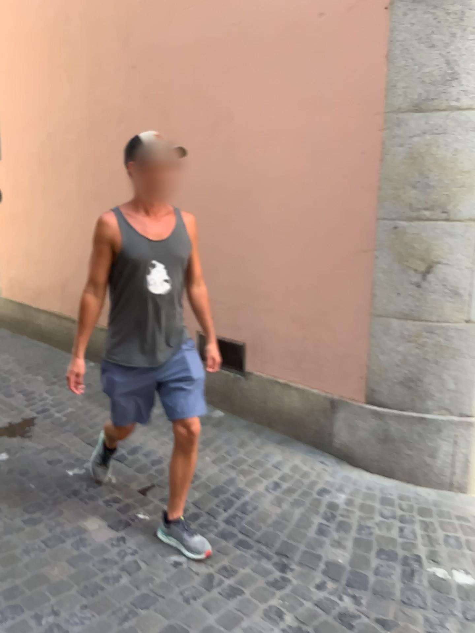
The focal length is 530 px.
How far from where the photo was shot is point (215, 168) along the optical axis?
11.3 ft

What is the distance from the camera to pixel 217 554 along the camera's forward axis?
2.37m

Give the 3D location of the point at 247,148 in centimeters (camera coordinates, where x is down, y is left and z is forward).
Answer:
(-101, -5, 324)

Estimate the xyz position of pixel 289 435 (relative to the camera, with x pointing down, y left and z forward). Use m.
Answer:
(0.76, -0.32, 3.37)

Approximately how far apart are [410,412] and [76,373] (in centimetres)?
174

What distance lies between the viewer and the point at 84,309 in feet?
7.56

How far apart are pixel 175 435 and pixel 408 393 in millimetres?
1274

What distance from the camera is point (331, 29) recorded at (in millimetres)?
2738

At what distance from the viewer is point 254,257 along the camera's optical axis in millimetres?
3344

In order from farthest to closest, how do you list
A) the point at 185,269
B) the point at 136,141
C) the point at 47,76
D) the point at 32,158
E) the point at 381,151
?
the point at 32,158 > the point at 47,76 > the point at 381,151 > the point at 185,269 > the point at 136,141

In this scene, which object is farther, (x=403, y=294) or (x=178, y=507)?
(x=403, y=294)

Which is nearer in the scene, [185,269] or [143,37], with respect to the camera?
[185,269]

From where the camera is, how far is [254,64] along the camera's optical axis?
3098mm

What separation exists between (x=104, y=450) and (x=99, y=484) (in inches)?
7.6

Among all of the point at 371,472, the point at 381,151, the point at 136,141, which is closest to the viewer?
the point at 136,141

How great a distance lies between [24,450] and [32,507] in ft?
2.29

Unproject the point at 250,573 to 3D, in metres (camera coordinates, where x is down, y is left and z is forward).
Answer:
(1.09, -0.05, 2.25)

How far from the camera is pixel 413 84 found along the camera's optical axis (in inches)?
99.6

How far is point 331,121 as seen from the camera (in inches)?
111

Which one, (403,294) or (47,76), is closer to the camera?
(403,294)

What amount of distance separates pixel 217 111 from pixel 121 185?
1229 mm

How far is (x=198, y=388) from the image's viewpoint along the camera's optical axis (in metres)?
2.42

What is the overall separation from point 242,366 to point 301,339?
21.7 inches
